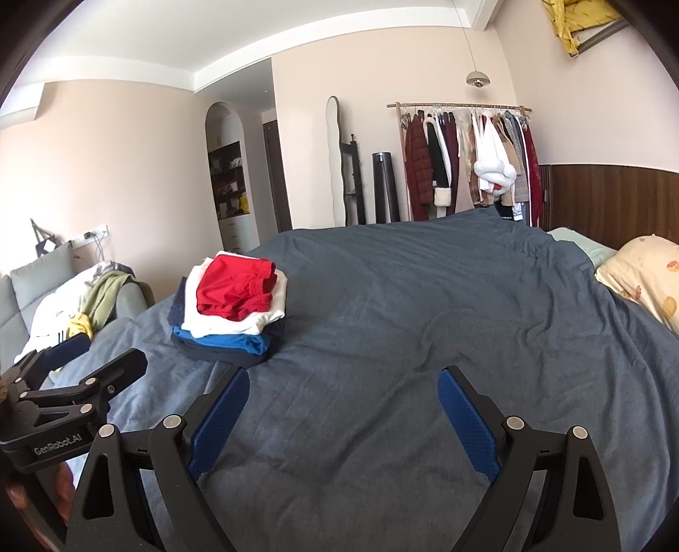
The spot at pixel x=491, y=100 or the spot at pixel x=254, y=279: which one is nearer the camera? spot at pixel x=254, y=279
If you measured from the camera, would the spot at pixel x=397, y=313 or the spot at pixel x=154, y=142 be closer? spot at pixel x=397, y=313
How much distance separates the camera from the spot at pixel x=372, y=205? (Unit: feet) 6.6
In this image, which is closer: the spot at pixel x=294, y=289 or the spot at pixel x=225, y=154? spot at pixel x=294, y=289
